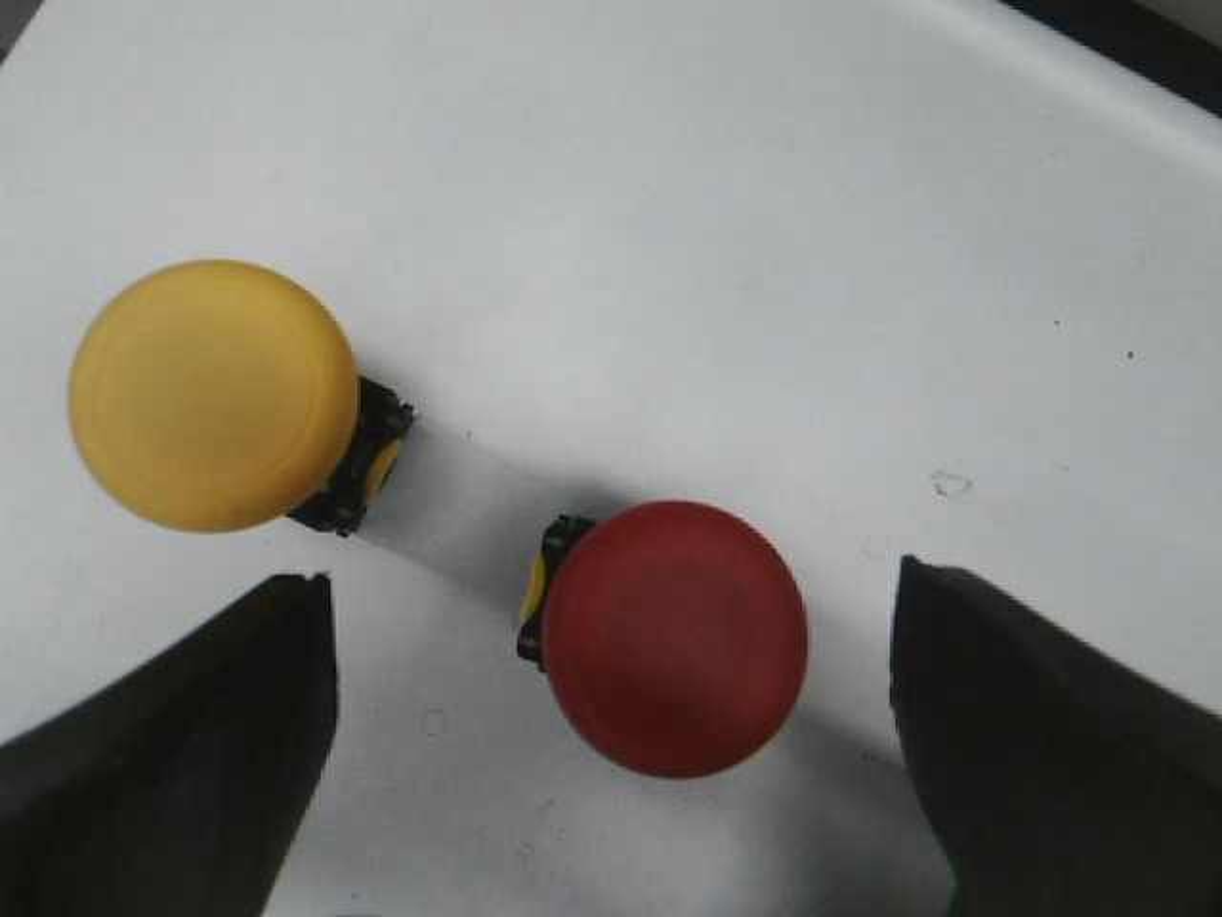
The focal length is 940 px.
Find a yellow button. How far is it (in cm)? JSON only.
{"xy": [214, 392], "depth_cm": 13.1}
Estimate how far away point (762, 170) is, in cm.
22.5
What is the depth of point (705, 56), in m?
0.228
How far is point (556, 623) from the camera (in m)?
0.134
